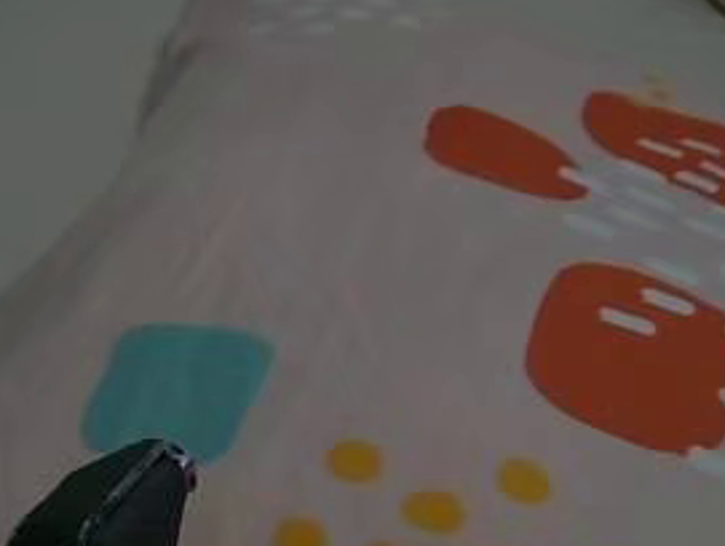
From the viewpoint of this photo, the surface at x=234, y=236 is 36 centimeters away.
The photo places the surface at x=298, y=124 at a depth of 40 centimeters.
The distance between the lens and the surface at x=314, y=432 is 32 centimeters.
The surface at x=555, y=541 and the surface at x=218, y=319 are 12 centimeters apart.
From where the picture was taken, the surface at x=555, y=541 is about 30 centimeters away.
